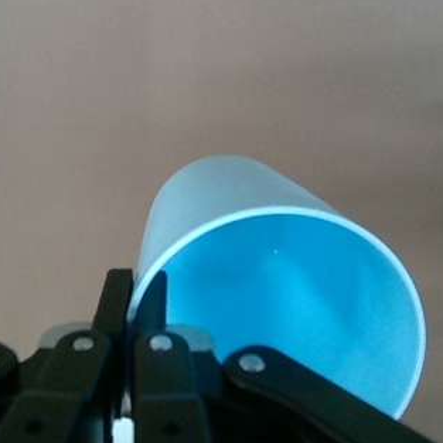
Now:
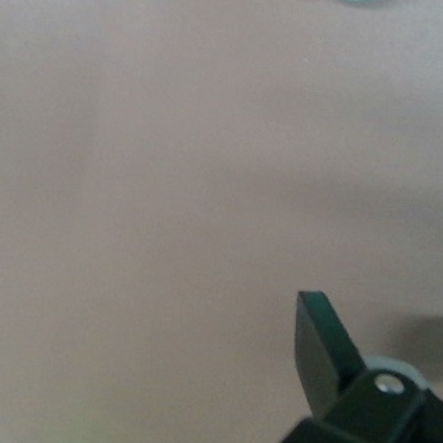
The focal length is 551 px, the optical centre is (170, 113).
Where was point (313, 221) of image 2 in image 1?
[389, 103]
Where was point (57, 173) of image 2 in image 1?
[118, 113]
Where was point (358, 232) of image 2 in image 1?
[436, 105]
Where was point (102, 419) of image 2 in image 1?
hidden
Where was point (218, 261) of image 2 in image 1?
[300, 164]
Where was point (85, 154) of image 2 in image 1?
[144, 87]
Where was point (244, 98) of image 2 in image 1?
out of view
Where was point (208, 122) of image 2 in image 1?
[268, 25]
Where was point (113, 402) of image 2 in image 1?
hidden
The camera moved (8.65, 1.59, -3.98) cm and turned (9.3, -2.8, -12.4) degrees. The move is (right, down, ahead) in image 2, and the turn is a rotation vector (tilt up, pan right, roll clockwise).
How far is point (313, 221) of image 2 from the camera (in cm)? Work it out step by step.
In image 1: (389, 103)
Lens distortion: small
Corrected for the turn = (389, 103) rotated by (-9.3, 2.8, 12.4) degrees = (412, 245)
Shift in x = 412 - 313 = 99 px
Pixels from centre = 412 - 170 = 242 px
Depth = (focal length * move right - pixels from centre * move ahead) / shift = (551 * 8.65 - 242 * (-3.98)) / 99 = (4766.15 - (-963.16)) / 99 = 5729.31 / 99 = 57.9 cm
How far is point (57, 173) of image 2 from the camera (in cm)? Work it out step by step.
In image 1: (118, 113)
Lens distortion: small
Corrected for the turn = (118, 113) rotated by (-9.3, 2.8, 12.4) degrees = (136, 194)
Shift in x = 136 - 57 = 79 px
Pixels from centre = 136 - 170 = -34 px
Depth = (focal length * move right - pixels from centre * move ahead) / shift = (551 * 8.65 - (-34) * (-3.98)) / 79 = (4766.15 - 135.32) / 79 = 4630.83 / 79 = 58.6 cm
